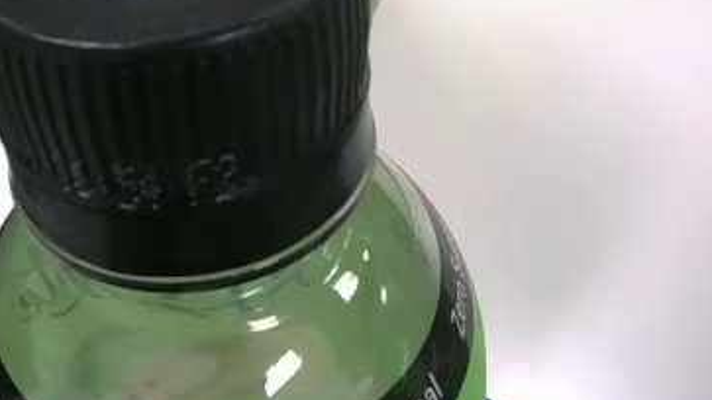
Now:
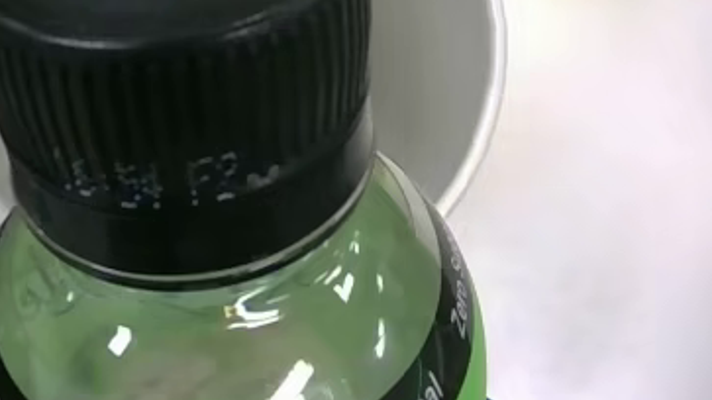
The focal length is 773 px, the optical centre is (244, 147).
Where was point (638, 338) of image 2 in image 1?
[625, 268]
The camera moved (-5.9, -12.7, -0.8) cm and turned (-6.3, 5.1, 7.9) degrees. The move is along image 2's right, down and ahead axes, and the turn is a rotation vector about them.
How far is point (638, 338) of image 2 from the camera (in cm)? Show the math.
In image 1: (625, 268)
Lens distortion: small
Without the rotation = (625, 268) rotated by (6.3, -5.1, -7.9) degrees = (547, 133)
Disparity in y = 133 − 338 = -205 px
Pixels from centre = 133 − 147 = -14 px
Depth = (focal length × move down − pixels from centre × move ahead) / disparity = (773 × (-12.7) − (-14) × (-0.8)) / (-205) = (-9817.1 − 11.2) / (-205) = -9828.3 / (-205) = 47.9 cm
